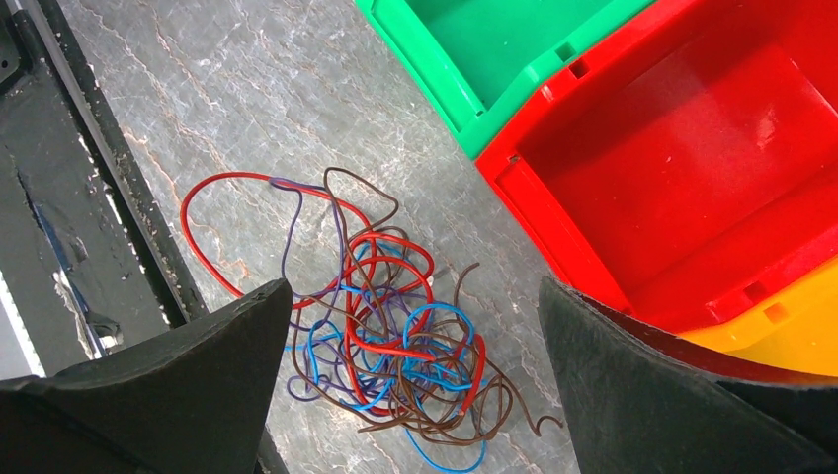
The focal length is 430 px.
- forward gap from fingertips along the gripper's axis to the green tray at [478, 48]: 176 millimeters
- the green tray left/right of gripper: right
